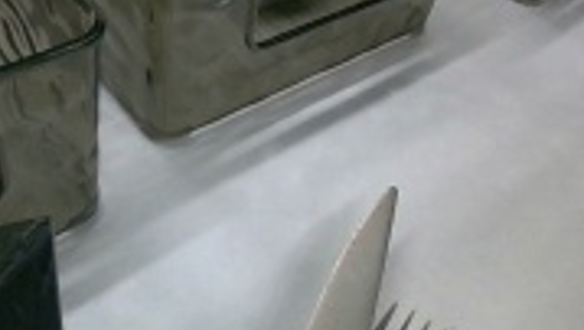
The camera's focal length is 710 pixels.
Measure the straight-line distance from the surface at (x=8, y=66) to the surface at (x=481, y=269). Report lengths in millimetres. 166 mm.
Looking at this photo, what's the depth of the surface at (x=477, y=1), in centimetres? 35.5 cm.
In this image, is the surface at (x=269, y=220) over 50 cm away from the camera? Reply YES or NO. NO.
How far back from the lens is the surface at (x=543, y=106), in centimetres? 31.1 cm.
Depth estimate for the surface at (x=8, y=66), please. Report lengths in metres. 0.163 m.
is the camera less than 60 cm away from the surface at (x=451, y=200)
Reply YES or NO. YES.
